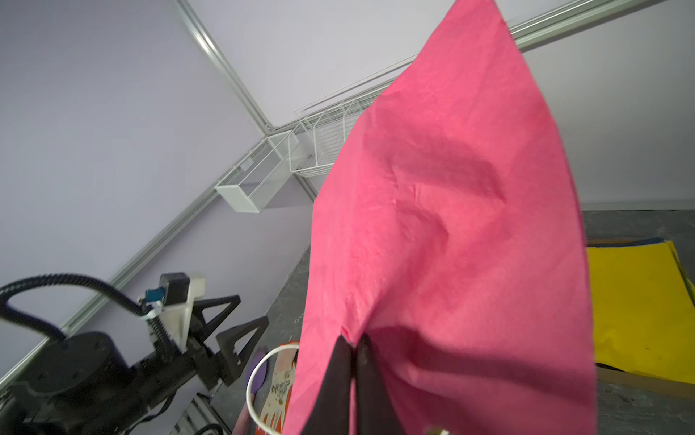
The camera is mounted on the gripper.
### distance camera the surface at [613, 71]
39.1 centimeters.

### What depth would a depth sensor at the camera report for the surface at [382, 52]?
52.9 centimeters.

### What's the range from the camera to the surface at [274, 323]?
78.4 centimeters.

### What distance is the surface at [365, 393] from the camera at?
6.3 centimeters.

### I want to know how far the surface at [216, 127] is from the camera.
75.8 centimeters.

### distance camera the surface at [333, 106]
68.5 centimeters.

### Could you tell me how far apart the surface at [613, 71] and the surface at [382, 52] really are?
39.5 centimeters.

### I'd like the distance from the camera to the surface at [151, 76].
64.1 centimeters.

